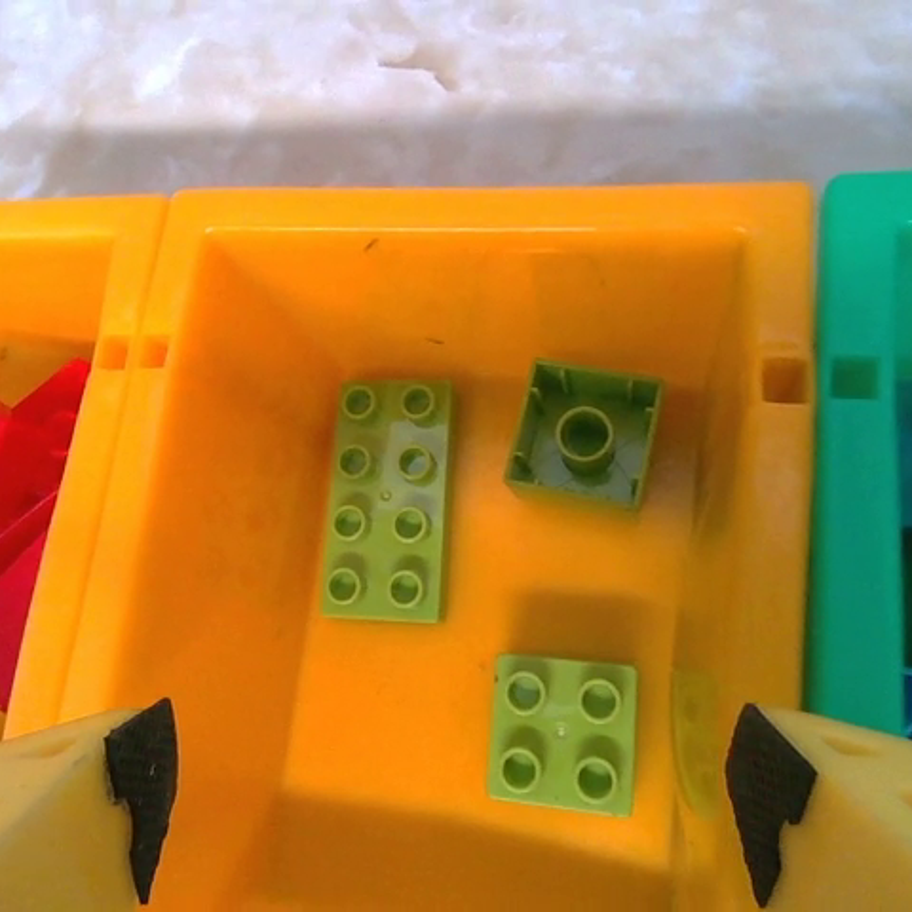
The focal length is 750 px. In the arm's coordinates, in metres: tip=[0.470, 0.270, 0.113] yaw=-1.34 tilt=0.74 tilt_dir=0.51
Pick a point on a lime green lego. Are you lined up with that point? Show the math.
Lime green lego: at (561, 713)
Going straight down, the gripper lands at: (534, 708)
Gap right in the picture ≈ 0.006 m
Gap up in the picture ≈ 0.000 m
Picture right, in the arm's axes = (cos(yaw), sin(yaw)) = (cos(-1.34), sin(-1.34)) = (0.229, -0.973)
Picture up, in the arm's axes = (-sin(yaw), cos(yaw)) = (0.973, 0.229)
Move = gap right × picture right + gap up × picture up = 0.006 × (0.229, -0.973) + 0.000 × (0.973, 0.229) = (0.001, -0.006) m
Target = tip + move = (0.470, 0.270) + (0.001, -0.006) = (0.471, 0.264) m
Distance to move = √(0.001² + (-0.006)²) = 0.006 m
Lined up (within 0.02 m)? 0.006 < 0.02, so yes
